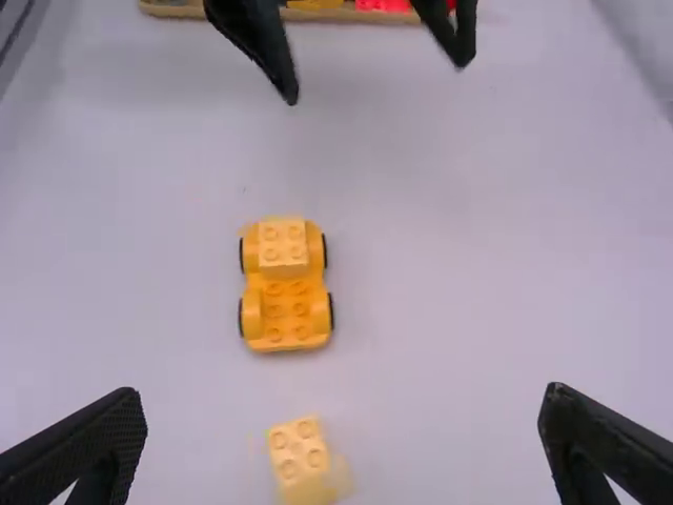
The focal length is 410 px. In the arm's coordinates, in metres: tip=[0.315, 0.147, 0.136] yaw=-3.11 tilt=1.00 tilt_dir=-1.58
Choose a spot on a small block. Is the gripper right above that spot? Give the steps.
Small block: pixel (300, 453)
Going straight down, the gripper lands at: (323, 464)
Error right in the image ≈ -0.013 m
Error up in the image ≈ 0.005 m
Image right, in the arm's axes = (cos(yaw), sin(yaw)) = (cos(-3.11), sin(-3.11)) = (-1.000, -0.032)
Image up, in the arm's axes = (-sin(yaw), cos(yaw)) = (0.032, -1.000)
Move = error right × image right + error up × image up = -0.013 × (-1.000, -0.032) + 0.005 × (0.032, -1.000) = (0.013, -0.005) m
Goal = tip + move = (0.315, 0.147) + (0.013, -0.005) = (0.328, 0.142) m
Length of the move = √(0.013² + (-0.005)²) = 0.014 m
Lined up (within 0.02 m)? 0.014 < 0.02, so yes
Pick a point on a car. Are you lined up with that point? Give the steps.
Car: pixel (286, 317)
Going straight down, the gripper lands at: (323, 464)
Error right in the image ≈ -0.025 m
Error up in the image ≈ 0.086 m
Image right, in the arm's axes = (cos(yaw), sin(yaw)) = (cos(-3.11), sin(-3.11)) = (-1.000, -0.032)
Image up, in the arm's axes = (-sin(yaw), cos(yaw)) = (0.032, -1.000)
Move = error right × image right + error up × image up = -0.025 × (-1.000, -0.032) + 0.086 × (0.032, -1.000) = (0.028, -0.085) m
Goal = tip + move = (0.315, 0.147) + (0.028, -0.085) = (0.343, 0.062) m
Length of the move = √(0.028² + (-0.085)²) = 0.089 m
Lined up (within 0.02 m)? 0.089 ≥ 0.02, so no
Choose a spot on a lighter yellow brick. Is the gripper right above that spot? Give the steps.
Lighter yellow brick: pixel (282, 247)
Going straight down, the gripper lands at: (323, 464)
Error right in the image ≈ -0.030 m
Error up in the image ≈ 0.126 m
Image right, in the arm's axes = (cos(yaw), sin(yaw)) = (cos(-3.11), sin(-3.11)) = (-1.000, -0.032)
Image up, in the arm's axes = (-sin(yaw), cos(yaw)) = (0.032, -1.000)
Move = error right × image right + error up × image up = -0.030 × (-1.000, -0.032) + 0.126 × (0.032, -1.000) = (0.034, -0.125) m
Goal = tip + move = (0.315, 0.147) + (0.034, -0.125) = (0.349, 0.022) m
Length of the move = √(0.034² + (-0.125)²) = 0.130 m
Lined up (within 0.02 m)? 0.130 ≥ 0.02, so no
